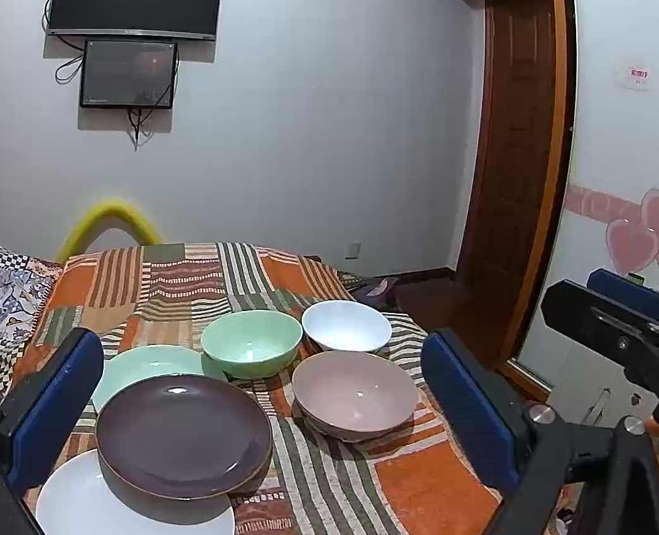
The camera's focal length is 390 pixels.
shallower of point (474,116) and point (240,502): Point (240,502).
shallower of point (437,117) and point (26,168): Point (26,168).
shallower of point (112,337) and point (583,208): Point (112,337).
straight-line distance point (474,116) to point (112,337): 243 centimeters.
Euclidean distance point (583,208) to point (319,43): 141 centimeters.
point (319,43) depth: 166 centimeters.
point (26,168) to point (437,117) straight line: 223 centimeters.
